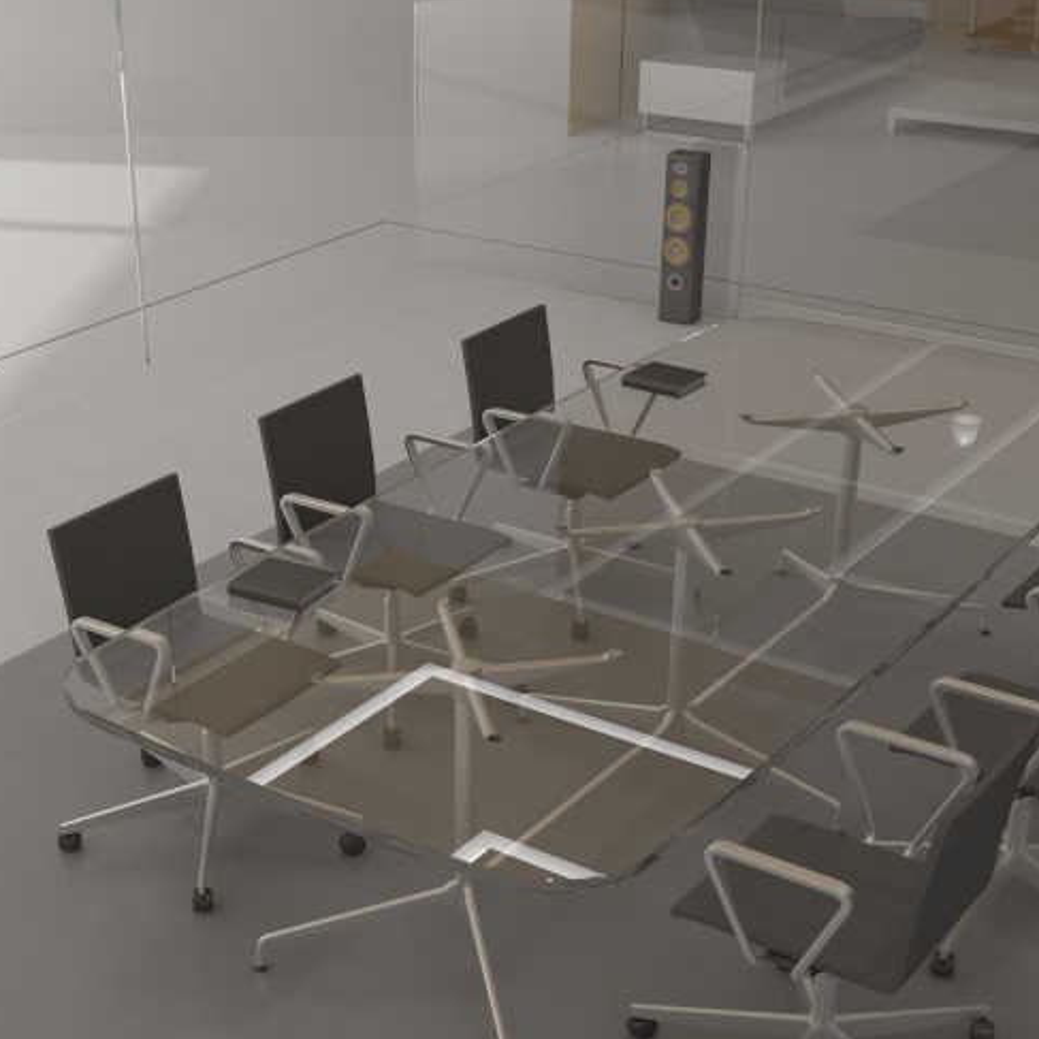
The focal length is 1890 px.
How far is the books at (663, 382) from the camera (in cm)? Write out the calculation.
Edge pixels: (625, 371), (701, 386)
Real span ≈ 21.6 cm
Span in the image = √((701 − 625)² + (386 − 371)²) = 77 px
Depth = focal length × real span / span in the image = 1890 × 21.6 / 77 = 530.2 cm
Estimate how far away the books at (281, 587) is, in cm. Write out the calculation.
Edge pixels: (237, 573), (327, 593)
Real span ≈ 20.2 cm
Span in the image = √((327 − 237)² + (593 − 573)²) = 92 px
Depth = focal length × real span / span in the image = 1890 × 20.2 / 92 = 415.0 cm
